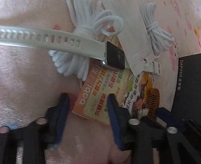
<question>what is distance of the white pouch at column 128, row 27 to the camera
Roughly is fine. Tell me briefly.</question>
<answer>16 cm, roughly.</answer>
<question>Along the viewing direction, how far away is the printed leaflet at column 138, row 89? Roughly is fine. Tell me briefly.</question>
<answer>Approximately 17 cm.</answer>
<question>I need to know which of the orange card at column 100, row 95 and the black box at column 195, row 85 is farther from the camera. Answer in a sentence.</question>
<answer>I'd go with the black box.</answer>
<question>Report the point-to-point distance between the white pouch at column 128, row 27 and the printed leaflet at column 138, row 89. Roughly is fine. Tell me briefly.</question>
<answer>Roughly 8 cm.</answer>
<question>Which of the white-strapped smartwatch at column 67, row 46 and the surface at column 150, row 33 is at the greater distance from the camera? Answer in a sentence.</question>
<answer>The surface at column 150, row 33 is farther.</answer>
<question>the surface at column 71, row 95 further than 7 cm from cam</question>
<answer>Yes.</answer>
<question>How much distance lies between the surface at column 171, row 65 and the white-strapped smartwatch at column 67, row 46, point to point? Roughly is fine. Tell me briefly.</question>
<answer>Just about 22 cm.</answer>
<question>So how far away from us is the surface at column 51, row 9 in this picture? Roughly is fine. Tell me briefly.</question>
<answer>10 cm, roughly.</answer>
